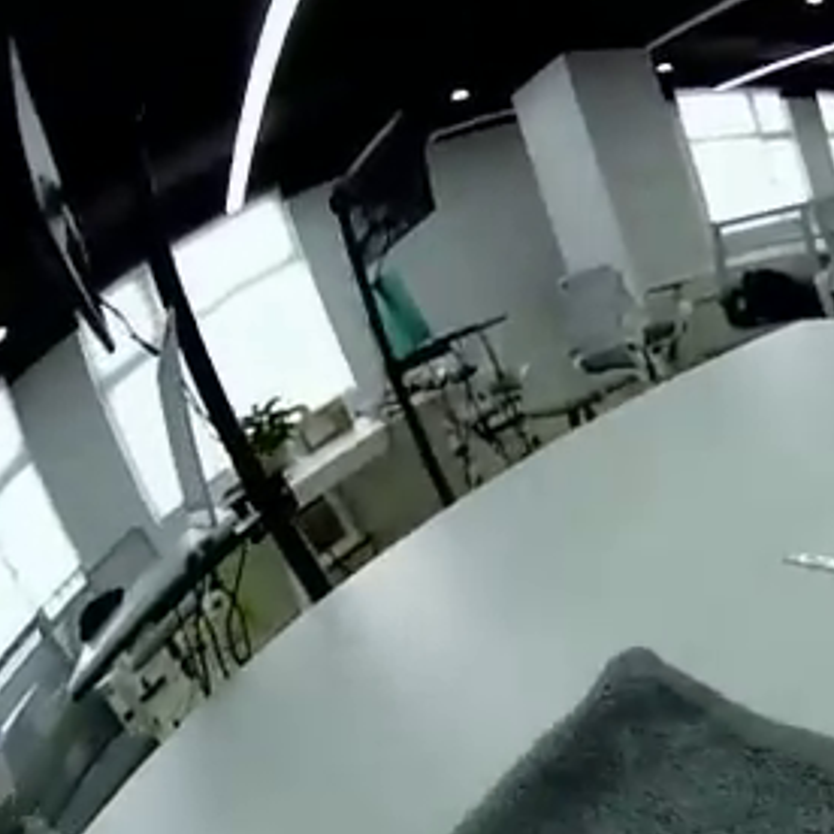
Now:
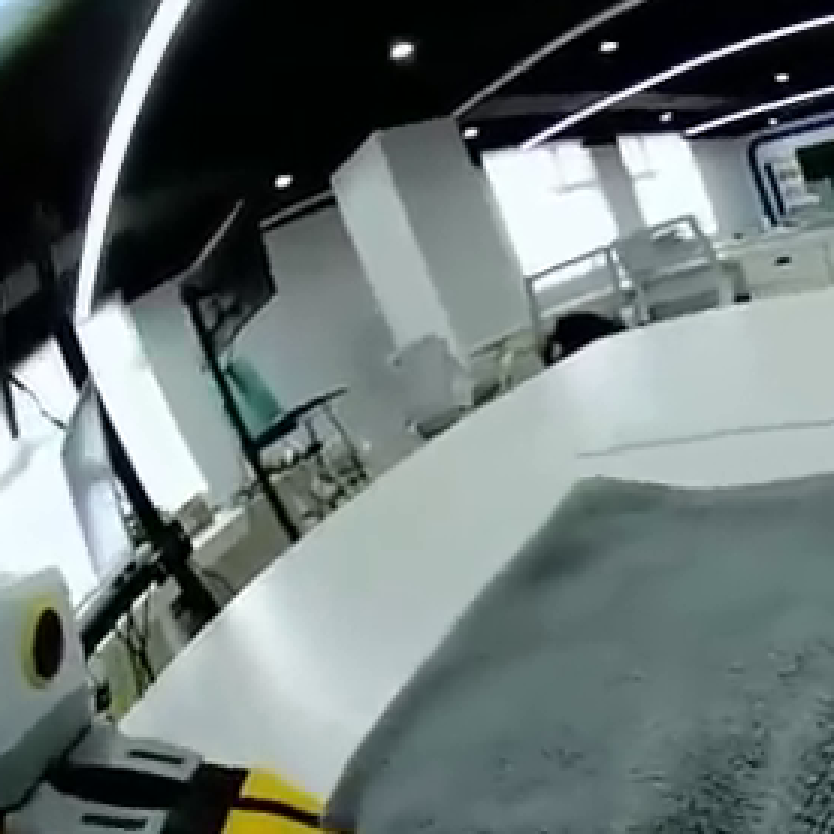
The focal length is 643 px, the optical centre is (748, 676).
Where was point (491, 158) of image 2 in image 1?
[683, 96]
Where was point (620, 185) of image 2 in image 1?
[817, 142]
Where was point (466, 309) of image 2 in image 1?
[646, 246]
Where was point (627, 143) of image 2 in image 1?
[826, 100]
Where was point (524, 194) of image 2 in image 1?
[716, 137]
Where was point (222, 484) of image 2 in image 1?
[367, 391]
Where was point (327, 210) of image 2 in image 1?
[506, 127]
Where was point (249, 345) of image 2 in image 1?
[402, 259]
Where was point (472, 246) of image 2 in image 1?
[658, 183]
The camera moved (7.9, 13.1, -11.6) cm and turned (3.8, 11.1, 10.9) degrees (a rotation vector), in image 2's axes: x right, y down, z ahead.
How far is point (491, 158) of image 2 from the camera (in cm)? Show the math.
Match in image 1: (683, 96)
Lens distortion: too large to triangulate
Depth ≈ 380.8 cm
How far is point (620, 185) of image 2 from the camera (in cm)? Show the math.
Match in image 1: (817, 142)
Lens distortion: too large to triangulate
Depth ≈ 490.7 cm
